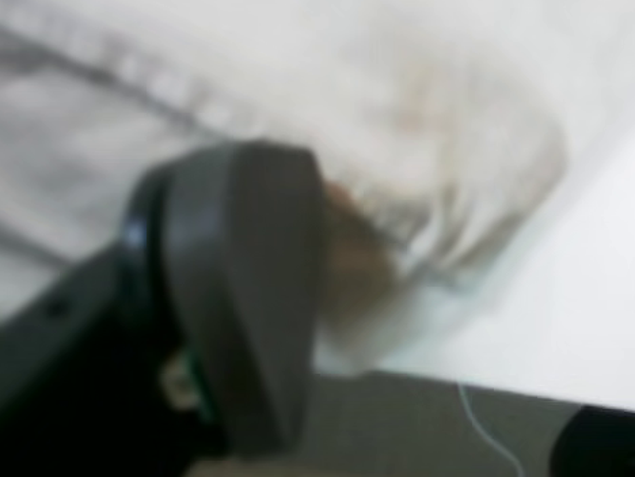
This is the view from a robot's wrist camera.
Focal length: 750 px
Operator: The spot at (25, 252): less than 300mm from camera?
A) Yes
B) No
Robot: A
Operator: What depth would a depth sensor at the camera report for the spot at (566, 36)?
A) 30mm
B) 60mm
C) 247mm
D) 122mm
Robot: D
Operator: nearer the camera? the spot at (330, 424) or the spot at (441, 320)
A) the spot at (330, 424)
B) the spot at (441, 320)
Robot: B
